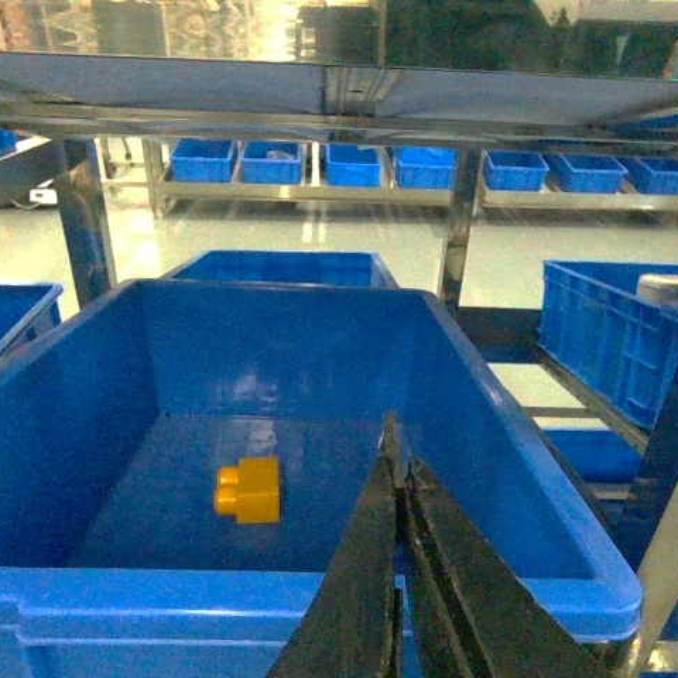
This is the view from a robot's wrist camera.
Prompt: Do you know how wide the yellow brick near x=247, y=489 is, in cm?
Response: 6.0 cm.

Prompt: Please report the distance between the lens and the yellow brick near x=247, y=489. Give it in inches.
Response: 20.2 in.

